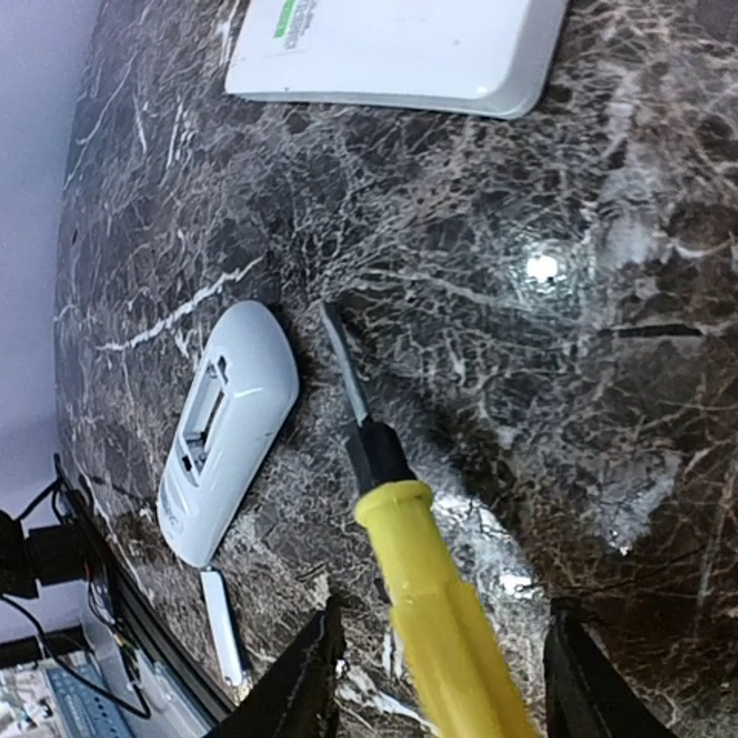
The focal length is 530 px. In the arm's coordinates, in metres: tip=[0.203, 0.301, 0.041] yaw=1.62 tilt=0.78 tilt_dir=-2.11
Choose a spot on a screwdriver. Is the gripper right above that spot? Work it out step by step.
Screwdriver: pixel (471, 698)
Where the gripper would land: (463, 624)
Offset right in the picture ≈ 0.006 m
Offset up in the picture ≈ -0.014 m
Picture right, in the arm's axes = (cos(yaw), sin(yaw)) = (cos(1.62), sin(1.62)) = (-0.049, 0.999)
Picture up, in the arm's axes = (-sin(yaw), cos(yaw)) = (-0.999, -0.049)
Move = offset right × picture right + offset up × picture up = 0.006 × (-0.049, 0.999) + (-0.014) × (-0.999, -0.049) = (0.014, 0.007) m
Target = tip + move = (0.203, 0.301) + (0.014, 0.007) = (0.217, 0.308) m
Length of the move = √(0.014² + 0.007²) = 0.016 m
Lined up (within 0.02 m)? 0.016 < 0.02, so yes
